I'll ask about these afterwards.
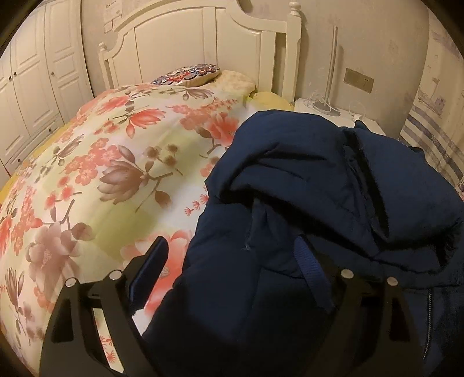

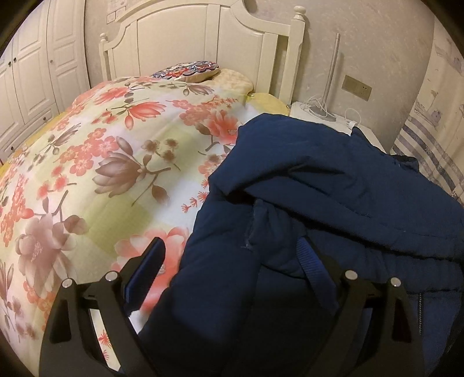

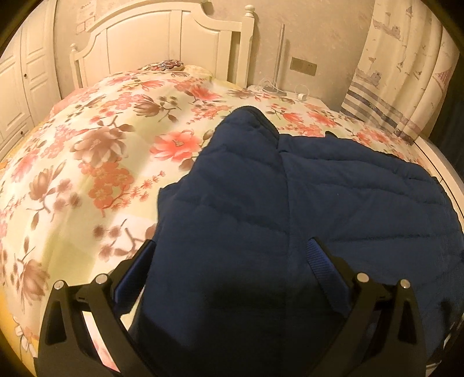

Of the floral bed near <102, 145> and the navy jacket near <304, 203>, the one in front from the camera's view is the navy jacket.
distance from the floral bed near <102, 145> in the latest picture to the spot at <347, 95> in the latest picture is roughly 1.128 m
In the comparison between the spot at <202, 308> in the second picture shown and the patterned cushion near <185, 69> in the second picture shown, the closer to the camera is the spot at <202, 308> in the second picture shown.
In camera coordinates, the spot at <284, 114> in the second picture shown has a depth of 0.729 m.
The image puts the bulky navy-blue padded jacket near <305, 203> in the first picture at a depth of 0.107 m.
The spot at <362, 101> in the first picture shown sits 0.705 m from the camera.
